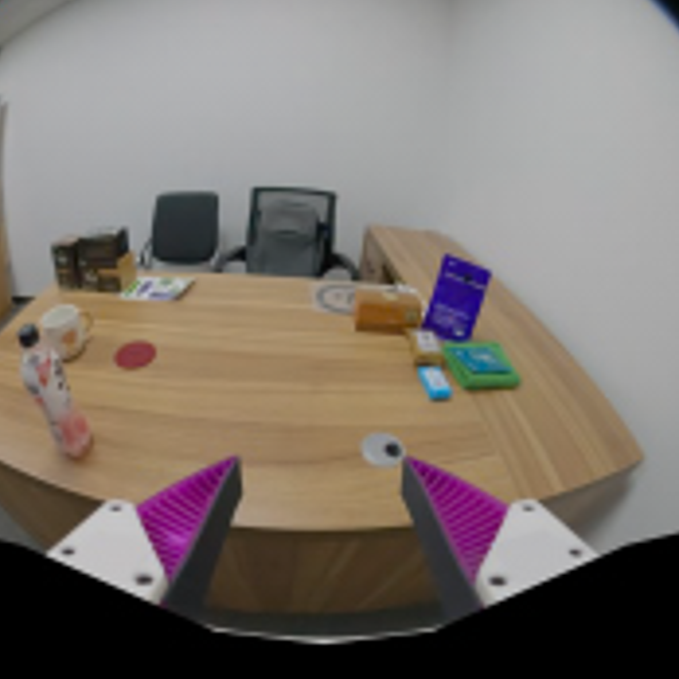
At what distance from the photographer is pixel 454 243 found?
64.55 inches

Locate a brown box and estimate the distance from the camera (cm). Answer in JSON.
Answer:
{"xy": [384, 306], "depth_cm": 75.7}

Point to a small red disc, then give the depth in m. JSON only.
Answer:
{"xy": [138, 353], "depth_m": 0.600}

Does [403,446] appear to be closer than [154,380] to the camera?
Yes

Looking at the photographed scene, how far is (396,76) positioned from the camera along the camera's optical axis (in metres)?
1.535

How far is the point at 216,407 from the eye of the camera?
0.525 metres

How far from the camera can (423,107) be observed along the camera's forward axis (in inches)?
65.07

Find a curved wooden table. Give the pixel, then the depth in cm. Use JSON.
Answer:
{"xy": [259, 376], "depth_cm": 60.6}

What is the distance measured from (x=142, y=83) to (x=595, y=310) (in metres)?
2.458

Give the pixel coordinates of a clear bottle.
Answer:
(48,372)

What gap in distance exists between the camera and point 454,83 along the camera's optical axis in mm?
1495

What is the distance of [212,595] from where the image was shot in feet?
2.008

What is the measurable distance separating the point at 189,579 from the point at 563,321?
1151mm

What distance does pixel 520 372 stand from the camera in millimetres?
725

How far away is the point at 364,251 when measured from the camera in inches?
67.63

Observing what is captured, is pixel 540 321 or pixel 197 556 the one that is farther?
pixel 540 321

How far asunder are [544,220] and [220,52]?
1.886 metres

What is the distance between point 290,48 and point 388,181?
3.384ft

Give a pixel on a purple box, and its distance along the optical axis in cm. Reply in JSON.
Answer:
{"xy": [462, 290], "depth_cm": 74.8}

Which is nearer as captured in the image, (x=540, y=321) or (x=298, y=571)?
(x=298, y=571)

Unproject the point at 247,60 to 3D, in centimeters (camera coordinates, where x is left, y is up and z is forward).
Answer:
(49.9, 158.4, 138.4)

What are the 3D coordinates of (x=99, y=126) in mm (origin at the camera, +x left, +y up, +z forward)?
(1493, 1342, 1397)
